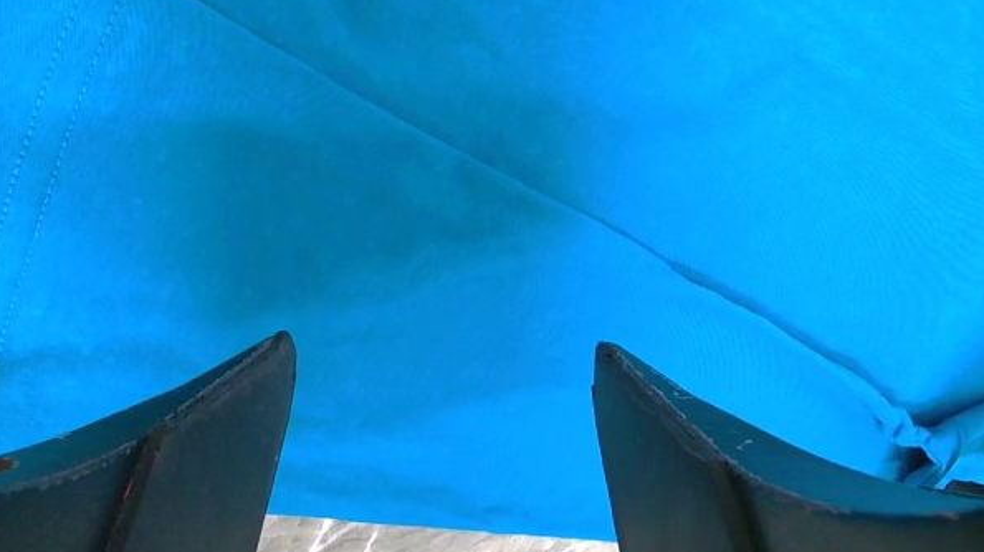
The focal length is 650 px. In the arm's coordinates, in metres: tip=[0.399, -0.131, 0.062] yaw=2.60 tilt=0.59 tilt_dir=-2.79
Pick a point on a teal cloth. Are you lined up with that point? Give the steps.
Teal cloth: pixel (460, 131)
Going straight down, the gripper lands at: (386, 273)
Offset right in the picture ≈ 0.024 m
Offset up in the picture ≈ 0.040 m
Picture right, in the arm's axes = (cos(yaw), sin(yaw)) = (cos(2.60), sin(2.60)) = (-0.857, 0.516)
Picture up, in the arm's axes = (-sin(yaw), cos(yaw)) = (-0.516, -0.857)
Move = offset right * picture right + offset up * picture up = 0.024 * (-0.857, 0.516) + 0.040 * (-0.516, -0.857) = (-0.041, -0.022) m
New position = tip + move = (0.399, -0.131) + (-0.041, -0.022) = (0.358, -0.153) m
Length of the move = sqrt((-0.041)^2 + (-0.022)^2) = 0.047 m
Lined up (within 0.02 m)? 0.047 >= 0.02, so no
